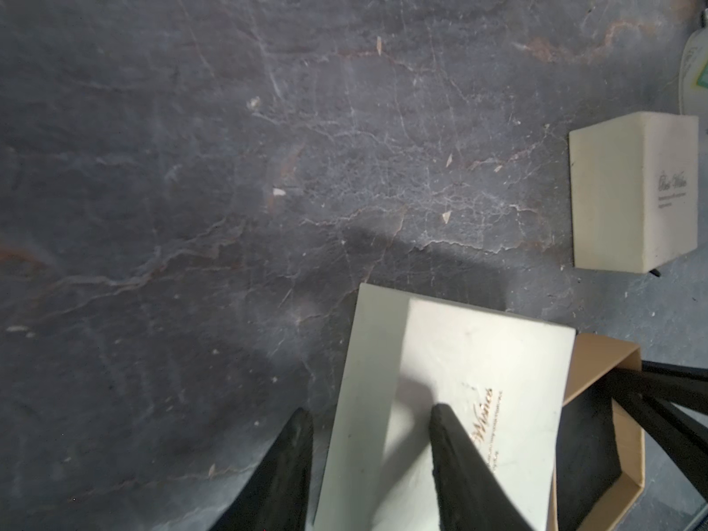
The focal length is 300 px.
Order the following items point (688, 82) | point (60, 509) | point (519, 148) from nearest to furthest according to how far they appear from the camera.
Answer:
1. point (60, 509)
2. point (519, 148)
3. point (688, 82)

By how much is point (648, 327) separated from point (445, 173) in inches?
9.55

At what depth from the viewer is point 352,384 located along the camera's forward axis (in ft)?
0.362

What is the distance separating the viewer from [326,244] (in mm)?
113

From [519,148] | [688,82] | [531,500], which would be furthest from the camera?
[688,82]

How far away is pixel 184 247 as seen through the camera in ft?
0.309

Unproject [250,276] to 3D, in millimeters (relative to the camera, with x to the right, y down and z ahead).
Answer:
(-35, 3, 103)

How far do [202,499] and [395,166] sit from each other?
132 millimetres

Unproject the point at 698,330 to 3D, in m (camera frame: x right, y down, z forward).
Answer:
(0.353, 0.062, 0.287)

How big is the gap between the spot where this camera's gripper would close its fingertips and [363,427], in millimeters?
2

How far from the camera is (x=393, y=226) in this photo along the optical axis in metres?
0.125

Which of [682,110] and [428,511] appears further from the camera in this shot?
[682,110]

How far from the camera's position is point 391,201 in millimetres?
124

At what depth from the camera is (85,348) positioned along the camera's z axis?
3.39 inches

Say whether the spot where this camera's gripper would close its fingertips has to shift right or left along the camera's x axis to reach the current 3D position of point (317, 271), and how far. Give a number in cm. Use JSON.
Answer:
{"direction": "left", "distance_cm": 1.8}

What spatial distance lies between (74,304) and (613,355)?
0.238 metres

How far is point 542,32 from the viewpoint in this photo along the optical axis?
0.518ft

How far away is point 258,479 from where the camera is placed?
0.225 feet

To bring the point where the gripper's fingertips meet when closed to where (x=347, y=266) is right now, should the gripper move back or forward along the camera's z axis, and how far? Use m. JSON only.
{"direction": "forward", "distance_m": 0.021}

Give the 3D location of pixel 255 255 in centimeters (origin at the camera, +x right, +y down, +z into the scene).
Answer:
(-3.3, -0.3, 10.3)

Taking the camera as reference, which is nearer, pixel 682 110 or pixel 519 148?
pixel 519 148

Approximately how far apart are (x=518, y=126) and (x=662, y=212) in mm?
93

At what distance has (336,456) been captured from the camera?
0.111 metres

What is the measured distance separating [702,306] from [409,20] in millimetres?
398

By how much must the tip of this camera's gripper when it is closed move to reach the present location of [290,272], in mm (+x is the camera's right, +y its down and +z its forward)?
(-27, -46, 12)

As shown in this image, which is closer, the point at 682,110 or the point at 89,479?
the point at 89,479

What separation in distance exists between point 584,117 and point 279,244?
0.205m
